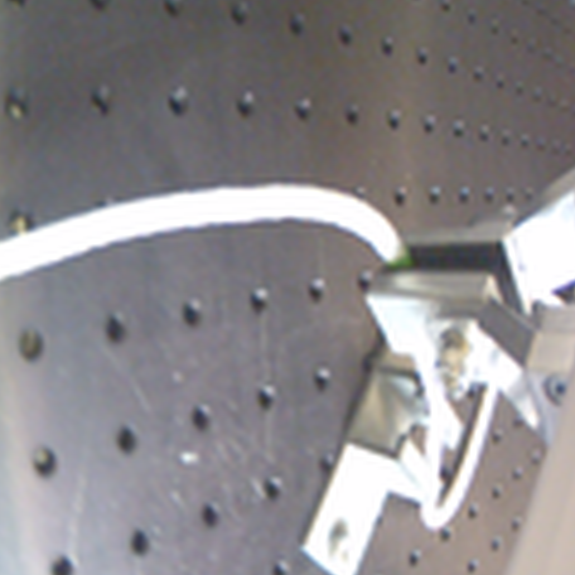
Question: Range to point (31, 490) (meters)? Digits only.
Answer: 0.122

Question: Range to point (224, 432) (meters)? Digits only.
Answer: 0.158

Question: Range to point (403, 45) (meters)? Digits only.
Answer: 0.212

